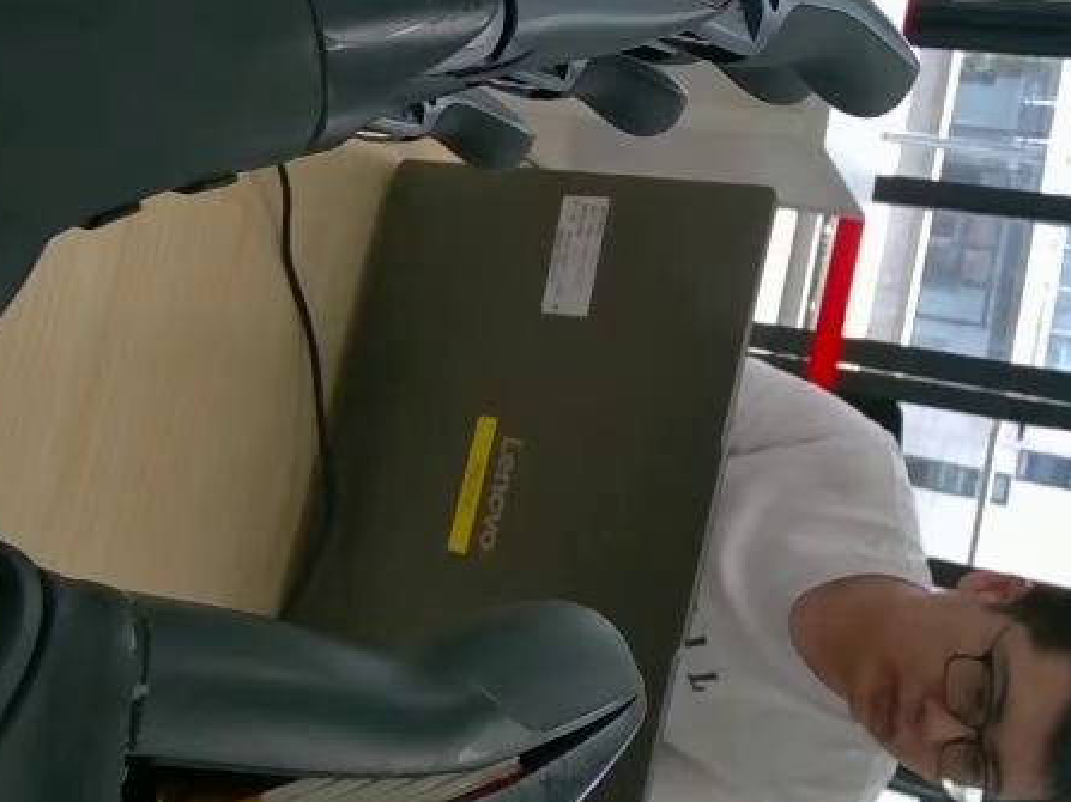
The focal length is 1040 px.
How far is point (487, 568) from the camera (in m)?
0.453
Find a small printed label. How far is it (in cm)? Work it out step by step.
Position in the image: (581, 219)
Opposite edges: (564, 314), (586, 197)
Size in the image = √((586 - 564)² + (314 - 197)²) = 119 px
Physical size ≈ 5.3 cm
Depth = focal length × physical size / size in the image = 1040 × 5.3 / 119 = 46.3 cm
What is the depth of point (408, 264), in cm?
49.4
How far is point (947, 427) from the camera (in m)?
2.102
